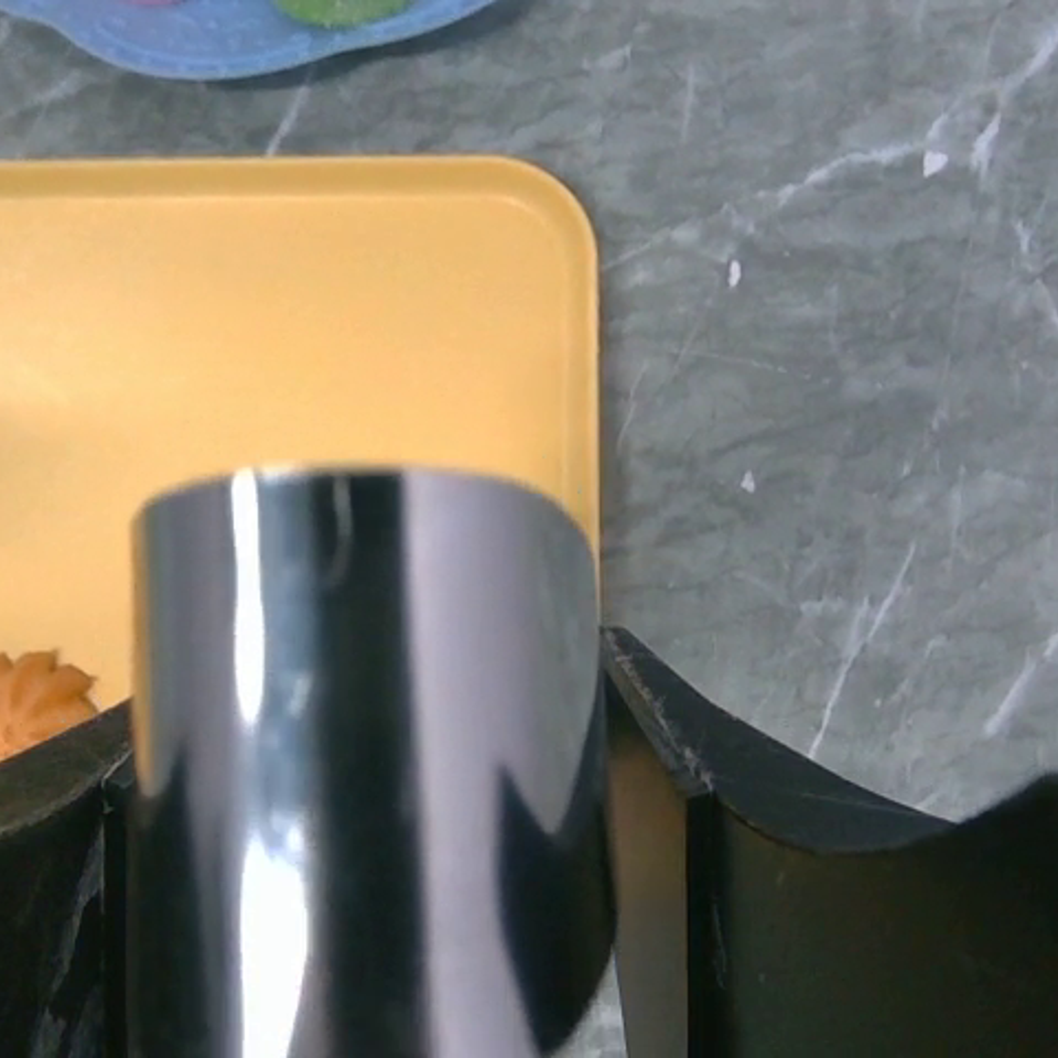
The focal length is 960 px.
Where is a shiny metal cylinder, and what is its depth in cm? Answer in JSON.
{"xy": [373, 915], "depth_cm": 8.8}
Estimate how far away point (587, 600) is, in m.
0.118
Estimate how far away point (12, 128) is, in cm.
32.1
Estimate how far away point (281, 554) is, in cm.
9.5
